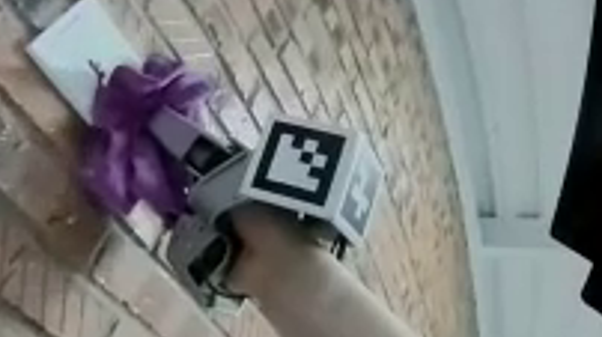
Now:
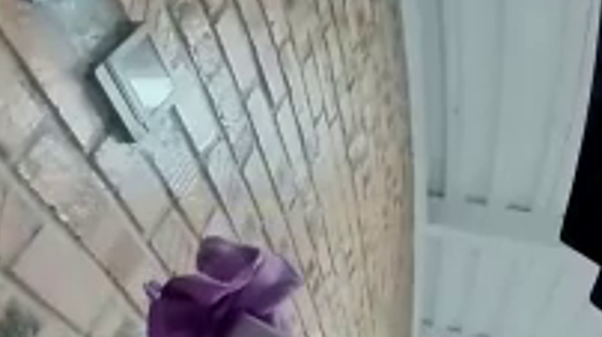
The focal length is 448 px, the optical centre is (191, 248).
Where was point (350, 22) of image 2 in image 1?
[376, 71]
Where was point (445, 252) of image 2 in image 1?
[504, 271]
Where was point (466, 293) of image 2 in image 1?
[532, 309]
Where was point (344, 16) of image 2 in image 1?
[369, 67]
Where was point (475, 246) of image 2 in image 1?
[534, 260]
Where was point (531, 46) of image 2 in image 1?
[558, 55]
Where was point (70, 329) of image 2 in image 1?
out of view
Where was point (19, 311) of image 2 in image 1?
out of view
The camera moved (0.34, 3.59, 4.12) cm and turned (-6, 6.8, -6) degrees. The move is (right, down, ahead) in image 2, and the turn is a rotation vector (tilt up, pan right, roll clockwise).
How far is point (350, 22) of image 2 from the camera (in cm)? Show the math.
Same point in image 1: (376, 71)
Lens distortion: too large to triangulate
Depth ~ 85.2 cm
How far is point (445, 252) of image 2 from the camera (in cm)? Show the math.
Same point in image 1: (504, 271)
Lens distortion: too large to triangulate
Depth ~ 240.0 cm
